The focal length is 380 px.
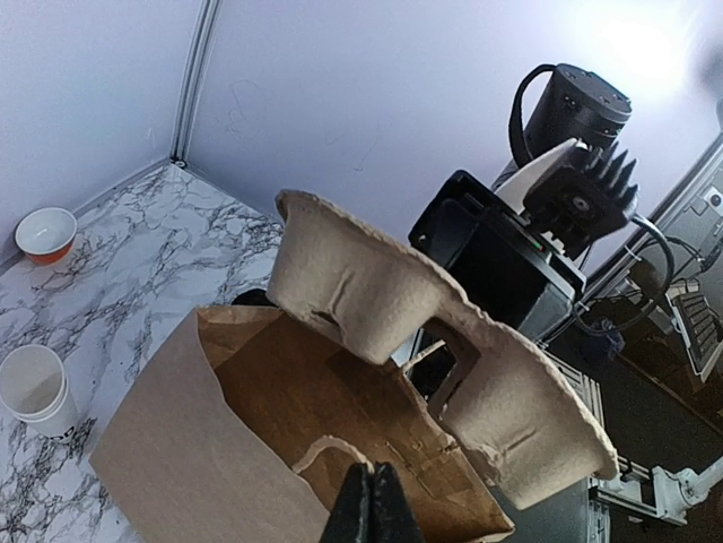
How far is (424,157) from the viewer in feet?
2.36

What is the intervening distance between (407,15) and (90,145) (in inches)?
25.09

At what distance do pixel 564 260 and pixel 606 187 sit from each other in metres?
0.08

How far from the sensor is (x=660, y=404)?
2.52m

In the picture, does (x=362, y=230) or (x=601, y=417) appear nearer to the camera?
(x=362, y=230)

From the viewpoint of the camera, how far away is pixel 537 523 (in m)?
0.56

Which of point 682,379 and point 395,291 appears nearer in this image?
point 395,291

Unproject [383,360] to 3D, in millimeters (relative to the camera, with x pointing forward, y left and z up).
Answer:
(157, -6, -34)

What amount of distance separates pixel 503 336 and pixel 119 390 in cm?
52.5

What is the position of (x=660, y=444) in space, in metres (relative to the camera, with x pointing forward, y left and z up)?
(2.166, -2.258, -1.274)

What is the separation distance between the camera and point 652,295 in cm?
68.0

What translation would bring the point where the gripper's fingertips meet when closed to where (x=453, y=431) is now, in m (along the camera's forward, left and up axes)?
(0.053, -0.034, -0.009)

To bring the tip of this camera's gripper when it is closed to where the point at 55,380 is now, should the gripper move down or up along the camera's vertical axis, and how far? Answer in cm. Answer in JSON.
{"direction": "down", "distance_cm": 6.8}

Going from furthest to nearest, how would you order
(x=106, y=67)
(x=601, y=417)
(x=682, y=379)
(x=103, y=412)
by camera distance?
1. (x=682, y=379)
2. (x=601, y=417)
3. (x=106, y=67)
4. (x=103, y=412)

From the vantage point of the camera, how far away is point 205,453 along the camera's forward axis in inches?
6.59

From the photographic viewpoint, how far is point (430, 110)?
26.00 inches

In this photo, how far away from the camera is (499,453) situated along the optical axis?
14.0 centimetres

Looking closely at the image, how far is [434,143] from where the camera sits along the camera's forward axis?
696 mm

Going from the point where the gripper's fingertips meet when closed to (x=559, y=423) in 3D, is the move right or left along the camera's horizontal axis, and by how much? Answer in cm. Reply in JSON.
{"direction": "right", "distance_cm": 7.4}

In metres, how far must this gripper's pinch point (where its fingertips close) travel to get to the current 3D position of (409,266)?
0.08

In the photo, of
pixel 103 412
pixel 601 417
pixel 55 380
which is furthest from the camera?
pixel 601 417

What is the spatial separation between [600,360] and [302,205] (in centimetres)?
284.7

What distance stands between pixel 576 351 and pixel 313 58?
2.62 metres

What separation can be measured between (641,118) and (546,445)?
0.68m

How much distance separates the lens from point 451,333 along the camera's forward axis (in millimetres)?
158

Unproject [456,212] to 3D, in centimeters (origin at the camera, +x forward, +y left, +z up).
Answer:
(18.8, -4.5, 3.4)

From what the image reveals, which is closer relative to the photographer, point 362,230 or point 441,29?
point 362,230
